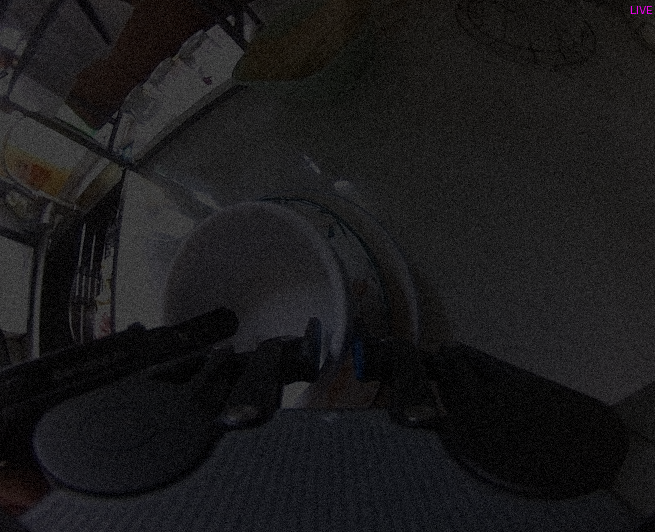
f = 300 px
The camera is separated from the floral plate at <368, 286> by 0.178 metres.
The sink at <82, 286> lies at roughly 0.510 metres from the camera.
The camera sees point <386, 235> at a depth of 0.188 metres.
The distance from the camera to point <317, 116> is 0.286 metres.
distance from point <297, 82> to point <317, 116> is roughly 0.065 metres
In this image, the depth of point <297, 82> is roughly 0.222 metres.
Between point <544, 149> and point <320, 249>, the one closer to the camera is point <320, 249>.
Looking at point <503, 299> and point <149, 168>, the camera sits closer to point <503, 299>.
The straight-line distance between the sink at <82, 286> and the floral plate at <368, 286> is 0.676 metres.
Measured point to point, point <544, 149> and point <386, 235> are 0.152 metres apart.
